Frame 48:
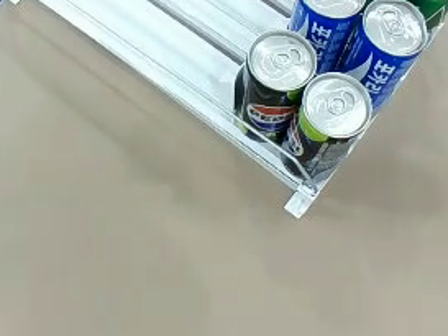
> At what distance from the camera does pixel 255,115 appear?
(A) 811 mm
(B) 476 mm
(B) 476 mm
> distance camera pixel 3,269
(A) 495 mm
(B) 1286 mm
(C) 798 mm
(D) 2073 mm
(A) 495 mm
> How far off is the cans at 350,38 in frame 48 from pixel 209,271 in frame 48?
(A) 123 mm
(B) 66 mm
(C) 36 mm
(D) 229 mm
(D) 229 mm
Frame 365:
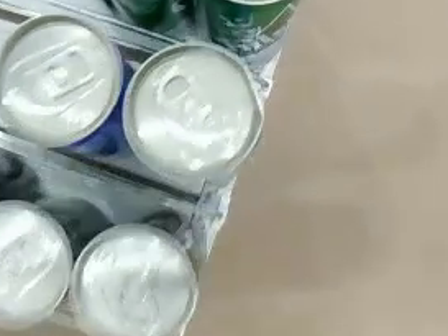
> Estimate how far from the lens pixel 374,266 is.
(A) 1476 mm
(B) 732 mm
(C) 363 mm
(C) 363 mm
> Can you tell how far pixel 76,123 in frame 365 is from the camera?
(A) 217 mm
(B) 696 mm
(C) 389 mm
(A) 217 mm
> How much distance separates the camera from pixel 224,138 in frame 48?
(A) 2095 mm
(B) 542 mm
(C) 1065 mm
(B) 542 mm
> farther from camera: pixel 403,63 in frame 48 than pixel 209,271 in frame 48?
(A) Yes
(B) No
(B) No
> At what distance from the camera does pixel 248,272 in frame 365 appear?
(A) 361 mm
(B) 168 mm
(A) 361 mm
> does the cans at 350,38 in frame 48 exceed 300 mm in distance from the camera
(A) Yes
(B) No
(A) Yes
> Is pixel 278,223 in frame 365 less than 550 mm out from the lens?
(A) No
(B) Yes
(B) Yes
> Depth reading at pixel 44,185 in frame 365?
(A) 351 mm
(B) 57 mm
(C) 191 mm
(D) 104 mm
(A) 351 mm
